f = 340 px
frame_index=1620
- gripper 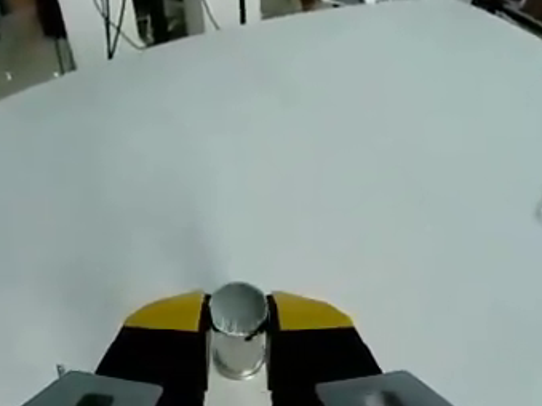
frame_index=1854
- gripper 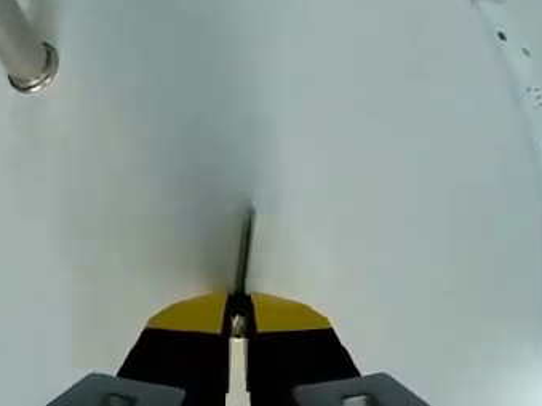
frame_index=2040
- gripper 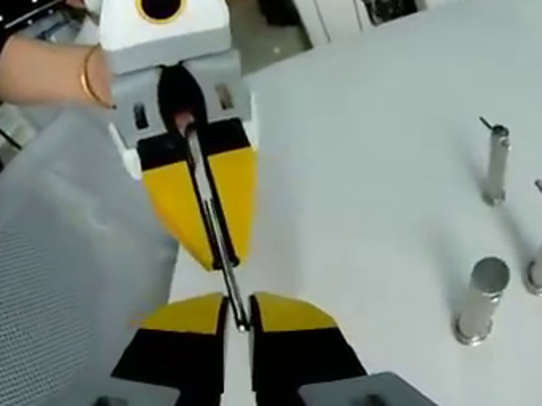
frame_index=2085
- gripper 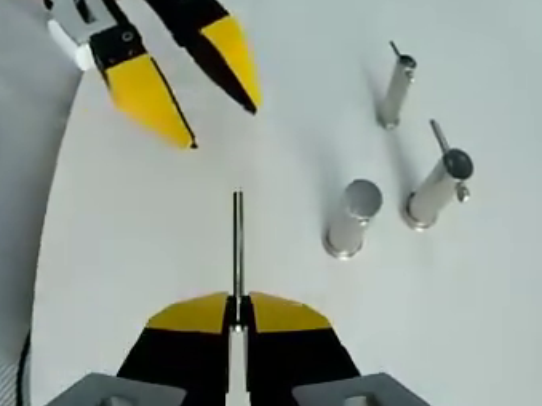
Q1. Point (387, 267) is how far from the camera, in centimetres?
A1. 20.0 cm

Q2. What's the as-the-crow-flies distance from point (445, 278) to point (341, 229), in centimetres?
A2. 8.6 cm

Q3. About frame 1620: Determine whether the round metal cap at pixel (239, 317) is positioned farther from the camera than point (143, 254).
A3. nope

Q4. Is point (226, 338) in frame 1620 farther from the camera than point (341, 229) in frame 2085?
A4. nope

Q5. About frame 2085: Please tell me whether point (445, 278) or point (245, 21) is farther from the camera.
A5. point (245, 21)

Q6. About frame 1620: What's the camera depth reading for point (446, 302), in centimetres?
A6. 17.1 cm

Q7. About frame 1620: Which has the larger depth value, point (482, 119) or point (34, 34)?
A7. point (34, 34)

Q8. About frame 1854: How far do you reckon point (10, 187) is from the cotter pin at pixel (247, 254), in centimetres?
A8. 10.2 cm

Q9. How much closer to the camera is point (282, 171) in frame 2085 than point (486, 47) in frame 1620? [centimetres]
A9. 20.6 cm

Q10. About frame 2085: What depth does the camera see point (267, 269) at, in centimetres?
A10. 20.4 cm

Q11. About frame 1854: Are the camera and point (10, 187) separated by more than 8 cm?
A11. yep

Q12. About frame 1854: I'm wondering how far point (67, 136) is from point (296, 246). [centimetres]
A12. 10.4 cm

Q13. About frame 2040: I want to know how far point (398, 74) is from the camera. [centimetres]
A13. 38.0 cm

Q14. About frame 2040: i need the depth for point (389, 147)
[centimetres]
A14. 30.3 cm

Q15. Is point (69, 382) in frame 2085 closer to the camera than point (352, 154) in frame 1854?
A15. nope

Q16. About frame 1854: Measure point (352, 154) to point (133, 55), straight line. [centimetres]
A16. 10.8 cm

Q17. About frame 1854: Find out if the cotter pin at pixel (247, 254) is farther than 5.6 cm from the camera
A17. yep

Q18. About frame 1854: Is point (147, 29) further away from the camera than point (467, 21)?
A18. nope

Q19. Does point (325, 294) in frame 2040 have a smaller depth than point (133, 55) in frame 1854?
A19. nope

